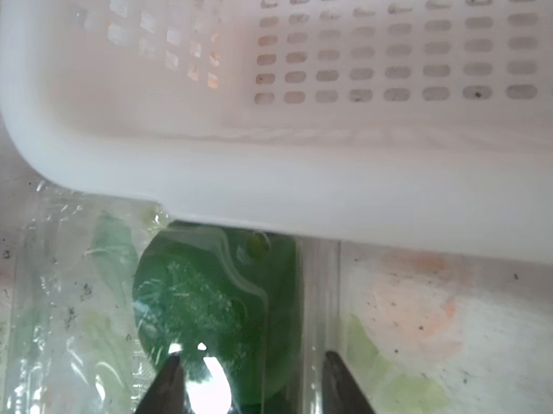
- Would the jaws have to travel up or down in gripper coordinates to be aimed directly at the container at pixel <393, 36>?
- up
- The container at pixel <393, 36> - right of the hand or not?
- yes
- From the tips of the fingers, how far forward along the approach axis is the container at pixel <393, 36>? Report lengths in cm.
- ~11.4 cm
